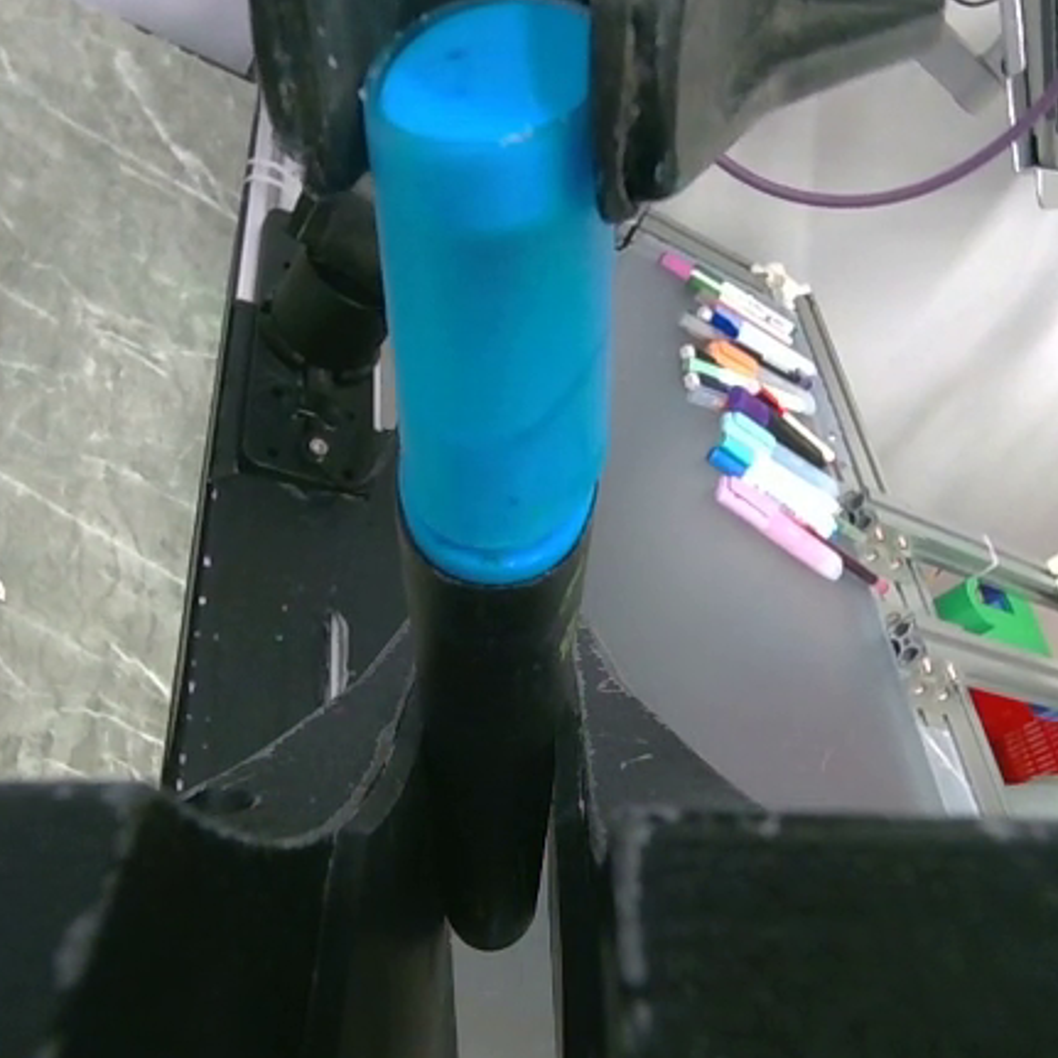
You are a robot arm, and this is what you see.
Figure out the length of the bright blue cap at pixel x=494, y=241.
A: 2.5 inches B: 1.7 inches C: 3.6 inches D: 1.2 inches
B

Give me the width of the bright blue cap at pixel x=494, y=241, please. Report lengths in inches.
0.6 inches

